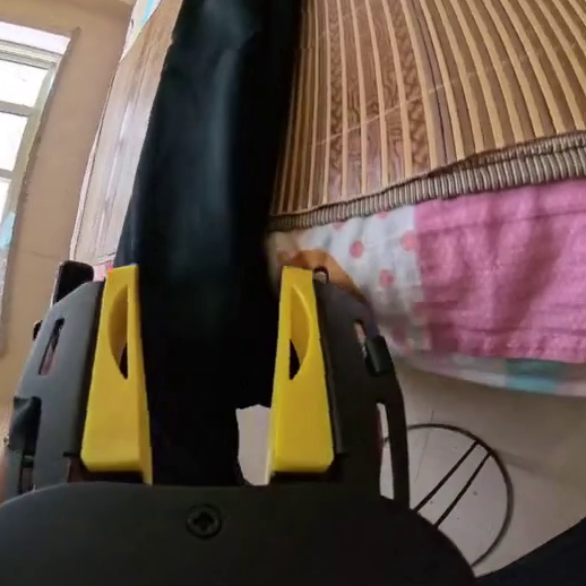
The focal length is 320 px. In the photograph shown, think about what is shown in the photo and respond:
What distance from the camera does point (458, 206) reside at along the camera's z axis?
12.8 centimetres

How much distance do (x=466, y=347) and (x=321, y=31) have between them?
0.763 feet

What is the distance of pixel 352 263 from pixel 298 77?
152mm

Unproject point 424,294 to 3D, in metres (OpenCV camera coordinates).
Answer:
(0.064, 0.001, 0.150)

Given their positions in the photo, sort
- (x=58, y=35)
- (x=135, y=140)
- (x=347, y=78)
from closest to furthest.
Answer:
(x=347, y=78) → (x=135, y=140) → (x=58, y=35)

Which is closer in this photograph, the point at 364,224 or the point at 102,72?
the point at 364,224

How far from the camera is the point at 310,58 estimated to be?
20.3 centimetres

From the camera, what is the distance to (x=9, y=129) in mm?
1172

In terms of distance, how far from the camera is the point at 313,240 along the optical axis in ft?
0.623

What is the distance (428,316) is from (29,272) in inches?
71.21

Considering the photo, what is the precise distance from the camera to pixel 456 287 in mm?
137

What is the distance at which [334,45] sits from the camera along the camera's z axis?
0.609ft

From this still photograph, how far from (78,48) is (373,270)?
207.0cm

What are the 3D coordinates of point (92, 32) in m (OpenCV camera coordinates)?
(-1.046, -1.532, 1.185)

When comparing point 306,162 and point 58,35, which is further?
point 58,35

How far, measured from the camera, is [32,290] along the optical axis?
128.3 cm

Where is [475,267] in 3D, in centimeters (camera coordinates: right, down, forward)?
(7.8, -1.0, 12.7)

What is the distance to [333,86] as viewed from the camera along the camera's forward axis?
18.5cm

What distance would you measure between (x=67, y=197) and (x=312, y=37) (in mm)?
1674

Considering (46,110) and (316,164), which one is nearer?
(316,164)

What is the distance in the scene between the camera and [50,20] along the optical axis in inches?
39.80

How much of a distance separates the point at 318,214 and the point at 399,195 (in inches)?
2.11

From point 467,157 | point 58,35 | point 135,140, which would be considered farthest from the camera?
point 58,35
